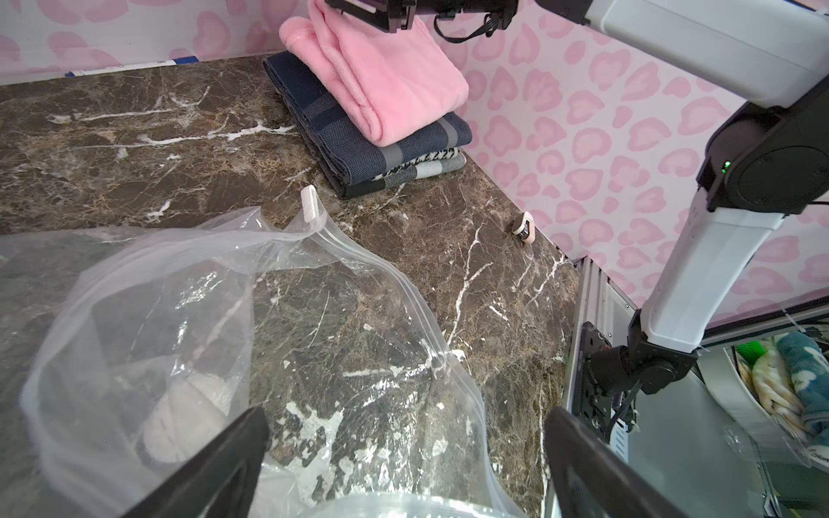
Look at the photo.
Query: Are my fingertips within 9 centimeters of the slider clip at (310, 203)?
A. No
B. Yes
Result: A
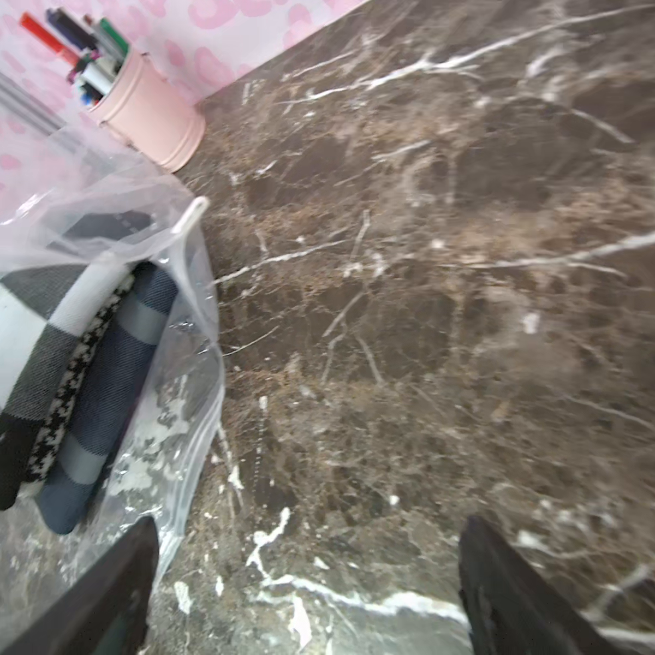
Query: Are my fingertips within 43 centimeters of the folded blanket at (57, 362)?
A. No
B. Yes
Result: B
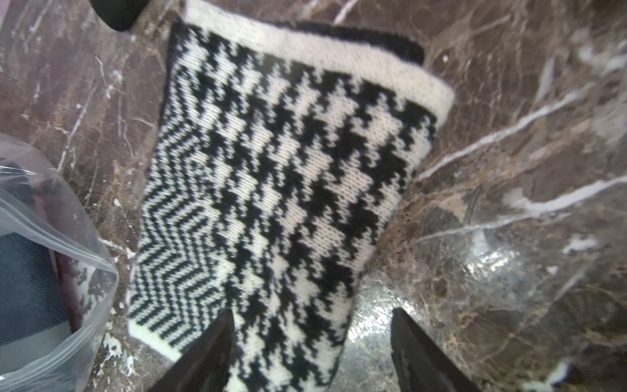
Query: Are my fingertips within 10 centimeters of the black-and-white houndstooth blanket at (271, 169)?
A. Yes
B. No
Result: A
